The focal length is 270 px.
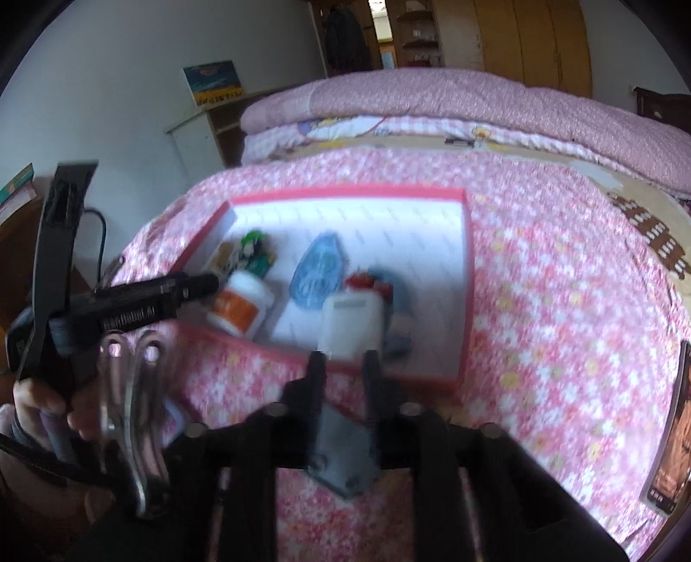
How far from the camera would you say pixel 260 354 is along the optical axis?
18.5 centimetres

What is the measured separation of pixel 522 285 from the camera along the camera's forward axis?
177 mm

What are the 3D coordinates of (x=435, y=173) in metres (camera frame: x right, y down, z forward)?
(0.135, -0.179, 0.361)

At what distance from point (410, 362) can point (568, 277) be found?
159 mm

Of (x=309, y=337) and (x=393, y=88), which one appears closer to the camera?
(x=309, y=337)

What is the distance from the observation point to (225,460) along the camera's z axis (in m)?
0.07

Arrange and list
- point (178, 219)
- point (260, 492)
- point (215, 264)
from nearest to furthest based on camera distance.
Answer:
point (260, 492) < point (215, 264) < point (178, 219)

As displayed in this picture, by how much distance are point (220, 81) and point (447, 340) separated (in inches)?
83.22

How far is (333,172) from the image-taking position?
0.40 m

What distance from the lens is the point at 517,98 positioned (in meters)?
0.45

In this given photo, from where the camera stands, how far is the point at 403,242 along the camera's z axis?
0.23m

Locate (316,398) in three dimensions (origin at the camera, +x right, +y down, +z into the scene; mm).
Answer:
(-11, 38, 90)

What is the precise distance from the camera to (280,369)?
18.0 cm

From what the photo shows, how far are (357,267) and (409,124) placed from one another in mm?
586

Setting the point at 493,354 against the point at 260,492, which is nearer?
the point at 260,492

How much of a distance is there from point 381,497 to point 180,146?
5.713ft

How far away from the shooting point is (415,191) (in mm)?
228
